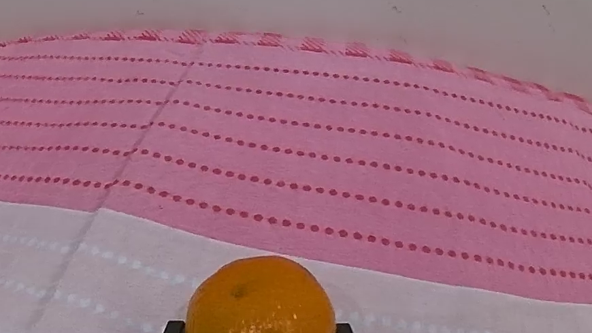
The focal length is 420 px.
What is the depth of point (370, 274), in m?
0.143
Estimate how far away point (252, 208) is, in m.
0.160
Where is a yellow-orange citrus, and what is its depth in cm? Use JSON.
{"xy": [259, 321], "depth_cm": 9.6}
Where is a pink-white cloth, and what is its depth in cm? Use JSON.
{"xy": [2, 220], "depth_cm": 15.8}
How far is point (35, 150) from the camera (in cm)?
18.4
